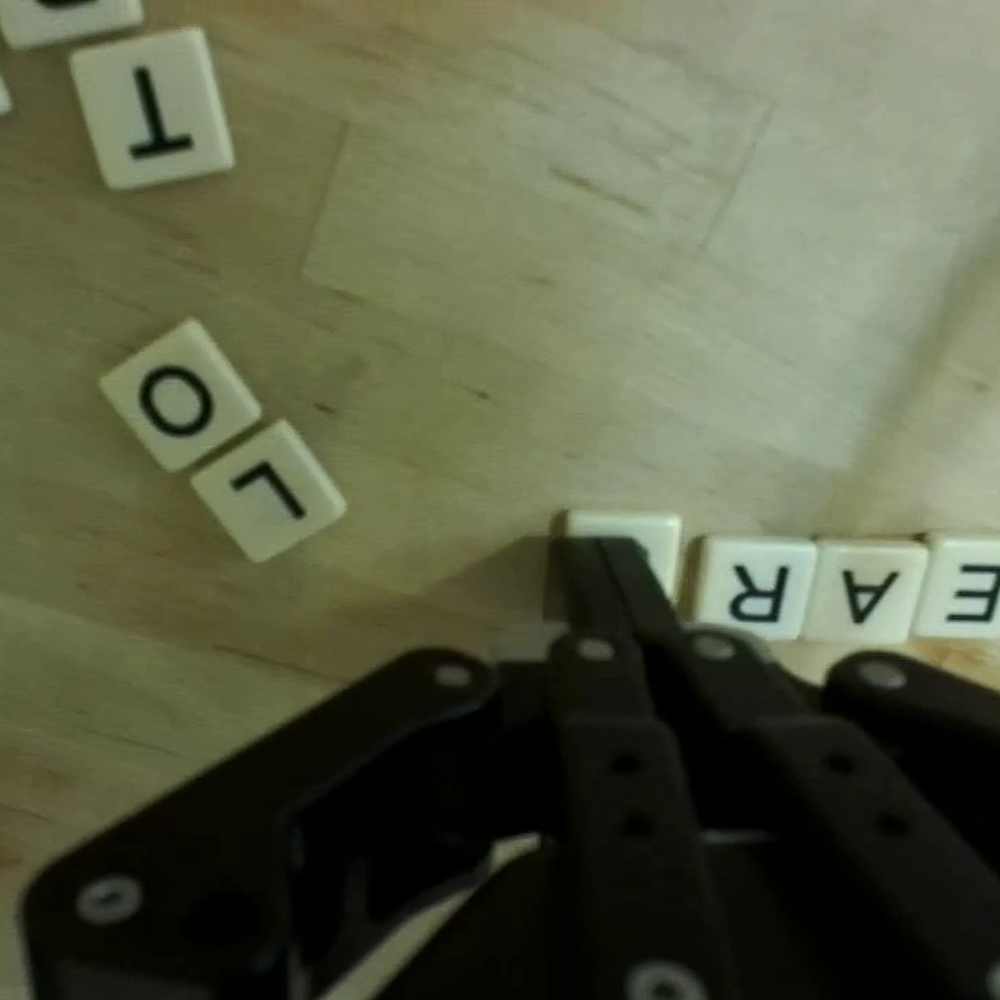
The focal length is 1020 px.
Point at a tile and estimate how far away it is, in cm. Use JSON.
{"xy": [147, 85], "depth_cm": 14.0}
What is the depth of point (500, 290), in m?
0.155
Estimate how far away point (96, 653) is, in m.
0.182
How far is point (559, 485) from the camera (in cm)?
16.9
